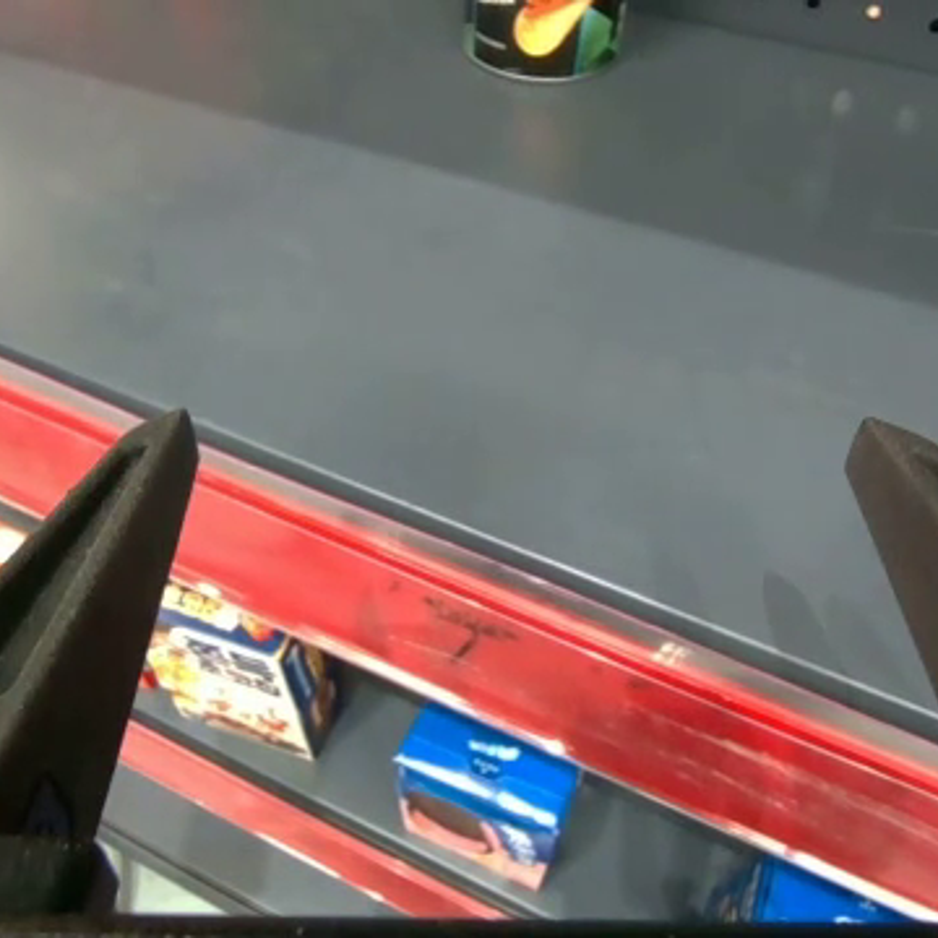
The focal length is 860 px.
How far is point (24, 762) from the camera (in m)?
0.073
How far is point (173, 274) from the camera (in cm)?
24.8
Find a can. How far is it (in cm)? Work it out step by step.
Position in the image: (543, 40)
Opposite edges: (467, 40), (618, 40)
Apparent size = 618 - 467 = 151 px
Physical size: about 5.9 cm
Distance = focal length * physical size / apparent size = 860 * 5.9 / 151 = 33.6 cm
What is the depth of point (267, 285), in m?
0.244
